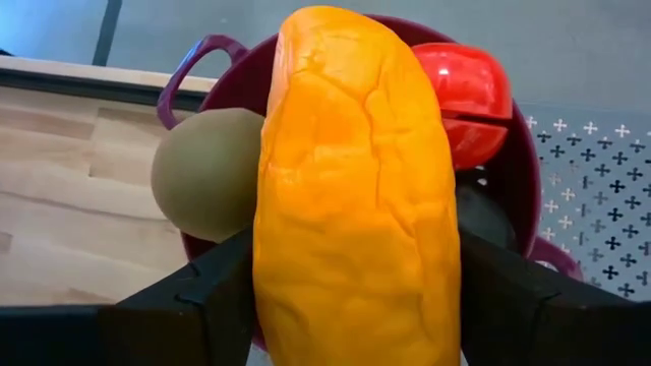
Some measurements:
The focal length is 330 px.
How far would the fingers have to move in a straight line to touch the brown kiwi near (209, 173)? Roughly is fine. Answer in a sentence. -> Measured at the fingertips, my distance to the brown kiwi near (209, 173) is 5cm.
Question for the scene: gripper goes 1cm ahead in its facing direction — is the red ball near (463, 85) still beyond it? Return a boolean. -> true
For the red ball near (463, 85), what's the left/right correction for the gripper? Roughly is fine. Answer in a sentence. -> With respect to the gripper tips, the lateral displacement of the red ball near (463, 85) is 4cm to the right.
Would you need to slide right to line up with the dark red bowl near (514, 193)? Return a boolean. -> true
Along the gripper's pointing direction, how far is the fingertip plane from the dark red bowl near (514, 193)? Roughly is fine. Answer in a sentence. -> Measured along the approach axis, the fingertips are short of the dark red bowl near (514, 193) by 3cm.
